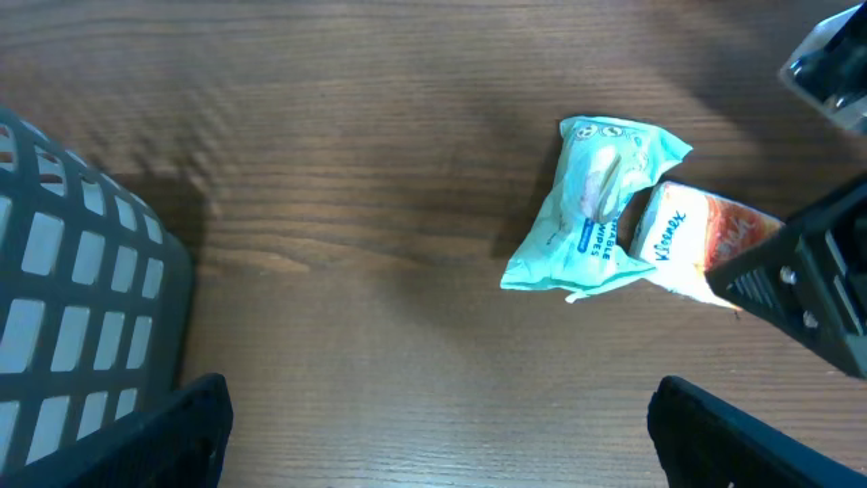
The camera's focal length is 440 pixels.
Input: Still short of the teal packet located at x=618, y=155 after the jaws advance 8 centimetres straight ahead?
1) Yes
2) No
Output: 1) Yes
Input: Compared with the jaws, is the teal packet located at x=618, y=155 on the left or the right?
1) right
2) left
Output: 1) right
